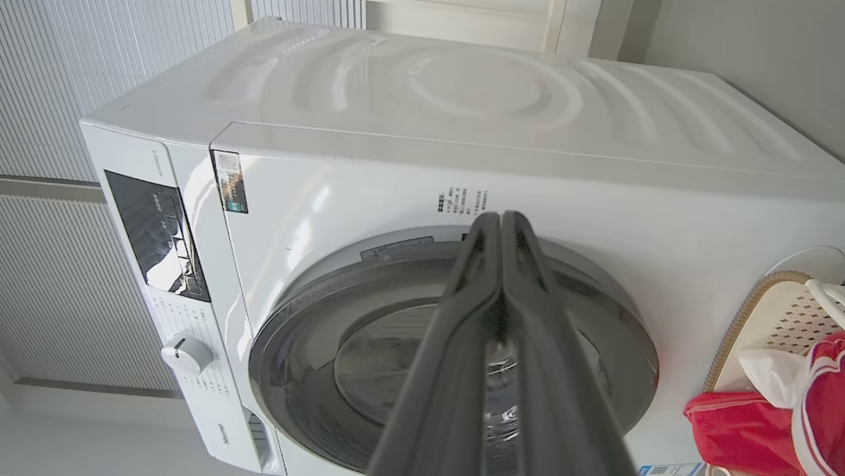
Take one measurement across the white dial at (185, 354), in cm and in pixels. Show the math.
Actual size ≈ 5.3 cm
Endpoints: (170, 340), (202, 370)
Size in pixels = √((202 − 170)² + (370 − 340)²) = 44 px
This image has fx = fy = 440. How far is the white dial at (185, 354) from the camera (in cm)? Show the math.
Depth = focal length × actual size / size in pixels = 440 × 5.3 / 44 = 53.0 cm
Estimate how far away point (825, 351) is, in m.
0.45
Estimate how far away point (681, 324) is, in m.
0.54
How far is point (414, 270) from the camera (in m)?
0.42
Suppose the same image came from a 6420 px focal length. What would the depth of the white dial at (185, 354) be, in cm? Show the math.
Depth = focal length × actual size / size in pixels = 6420 × 5.3 / 44 = 773.3 cm
